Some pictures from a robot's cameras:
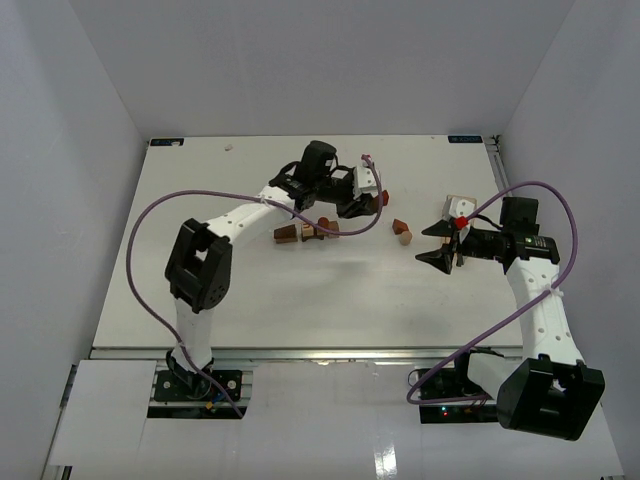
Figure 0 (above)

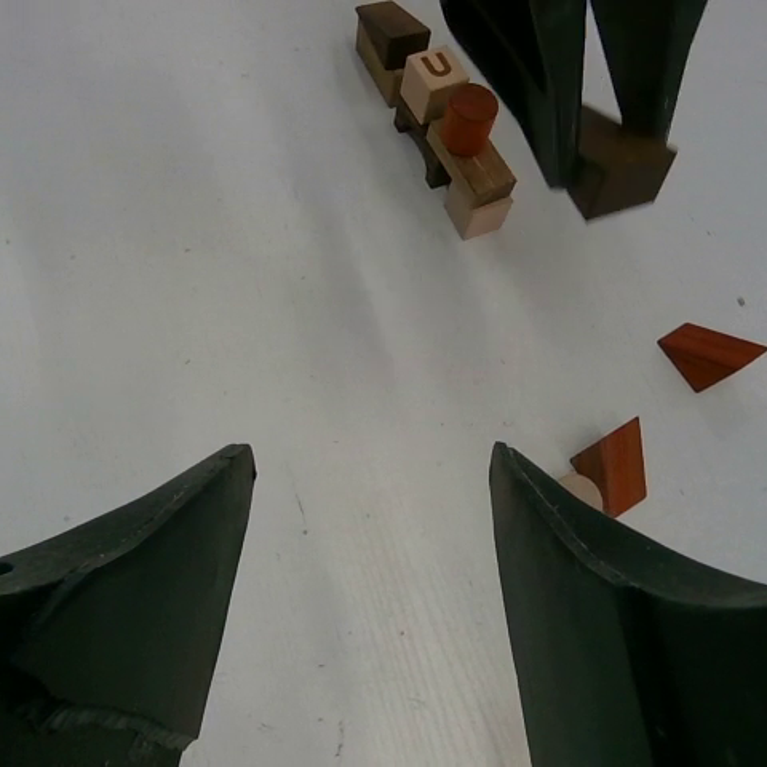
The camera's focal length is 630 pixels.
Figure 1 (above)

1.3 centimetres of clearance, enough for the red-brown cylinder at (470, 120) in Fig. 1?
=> nope
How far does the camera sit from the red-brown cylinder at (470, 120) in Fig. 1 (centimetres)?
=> 35.3 centimetres
